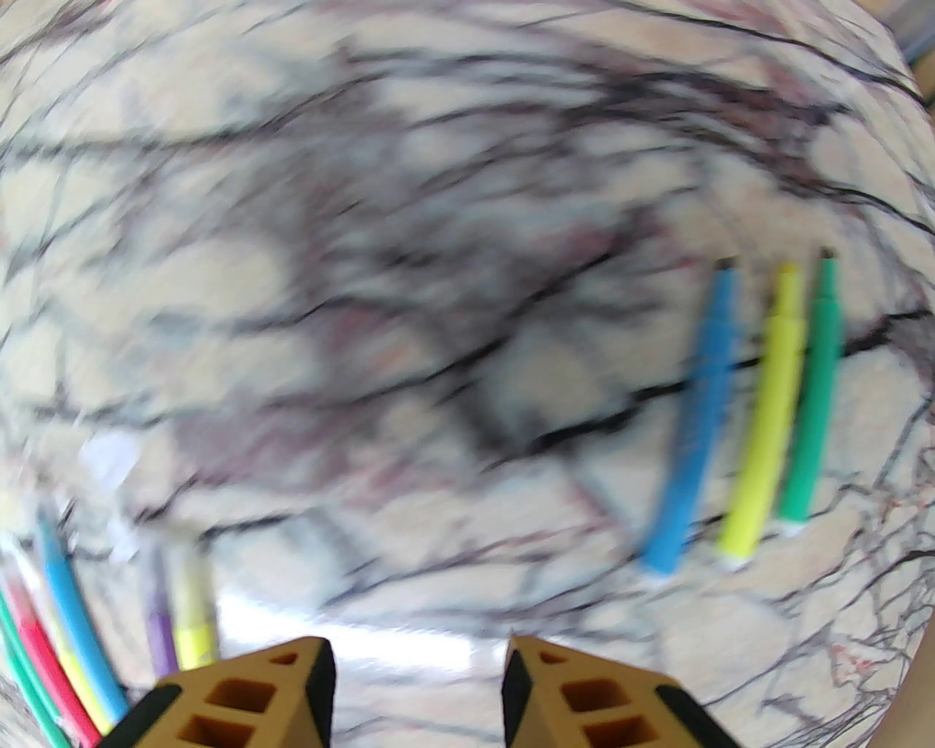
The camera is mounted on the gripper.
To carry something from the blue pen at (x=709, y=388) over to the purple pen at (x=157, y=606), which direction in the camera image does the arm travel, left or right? left
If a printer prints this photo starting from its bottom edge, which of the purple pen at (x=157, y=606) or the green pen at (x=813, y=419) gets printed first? the purple pen
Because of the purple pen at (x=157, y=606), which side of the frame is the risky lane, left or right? left
